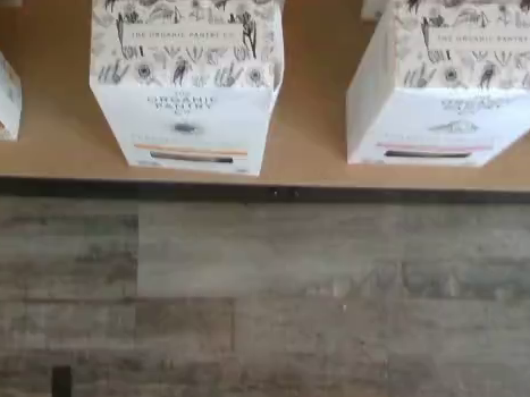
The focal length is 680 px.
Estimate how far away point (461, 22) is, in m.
0.443
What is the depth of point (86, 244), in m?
0.688
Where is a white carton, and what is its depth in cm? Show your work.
Pixel: (186, 70)
Opposite edges: (90, 78), (279, 88)
Span in pixels = sqrt((279 - 90)^2 + (88 - 78)^2) = 189 px
Physical span: about 12.2 cm
Depth = focal length * physical span / span in pixels = 680 * 12.2 / 189 = 43.9 cm
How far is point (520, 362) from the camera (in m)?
0.666
